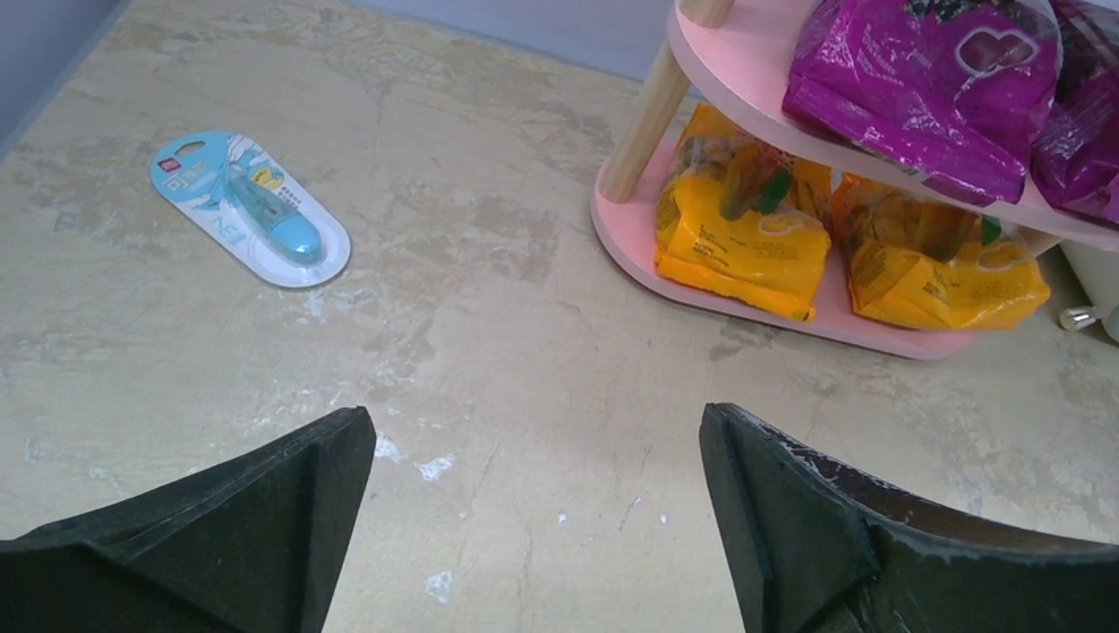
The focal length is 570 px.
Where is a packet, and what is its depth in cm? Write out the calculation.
Position in the image: (743, 247)
Edges: (665, 184), (828, 237)
Span in pixels = sqrt((828 - 665)^2 + (237 - 184)^2) = 171 px
Actual span ≈ 13.3 cm
Distance = focal length * actual span / span in pixels = 570 * 13.3 / 171 = 44.3 cm
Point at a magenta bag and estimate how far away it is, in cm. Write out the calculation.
Position in the image: (923, 75)
Edges: (801, 34), (1047, 114)
Span in pixels = sqrt((1047 - 801)^2 + (114 - 34)^2) = 259 px
Actual span ≈ 12.9 cm
Distance = focal length * actual span / span in pixels = 570 * 12.9 / 259 = 28.4 cm
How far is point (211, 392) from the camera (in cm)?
34.8
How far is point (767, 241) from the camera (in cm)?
44.0
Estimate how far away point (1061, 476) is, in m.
0.500
